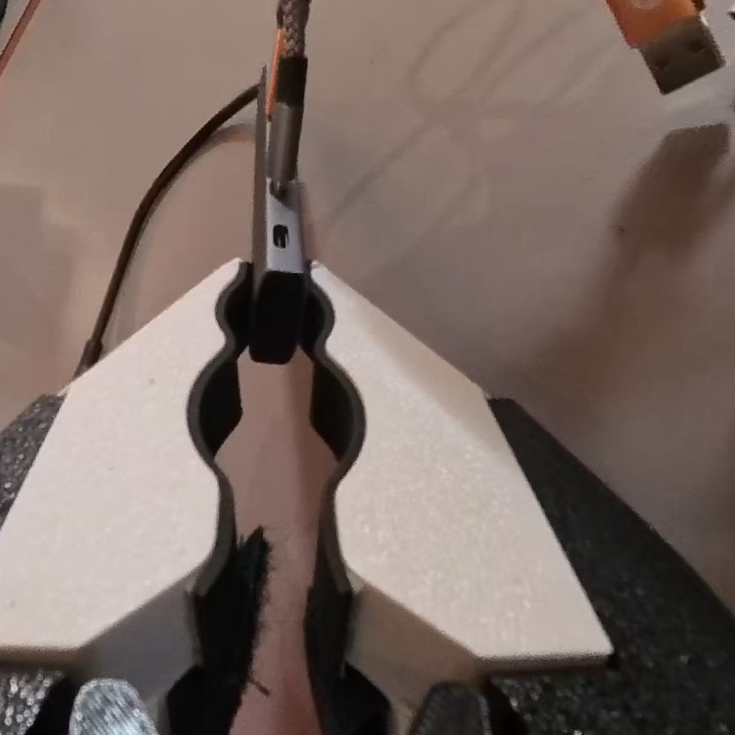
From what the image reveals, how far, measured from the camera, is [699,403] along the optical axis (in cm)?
13.8

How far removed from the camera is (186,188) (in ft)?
0.823

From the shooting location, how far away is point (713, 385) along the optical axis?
13.7 cm

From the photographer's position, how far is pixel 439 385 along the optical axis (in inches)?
3.96

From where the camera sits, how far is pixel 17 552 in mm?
69

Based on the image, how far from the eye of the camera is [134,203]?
0.879 feet

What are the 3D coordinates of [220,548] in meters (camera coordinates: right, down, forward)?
(-0.017, 0.020, 0.073)

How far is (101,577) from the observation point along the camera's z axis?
0.068 metres

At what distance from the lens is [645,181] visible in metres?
0.155

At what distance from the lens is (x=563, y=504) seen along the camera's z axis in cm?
8.4
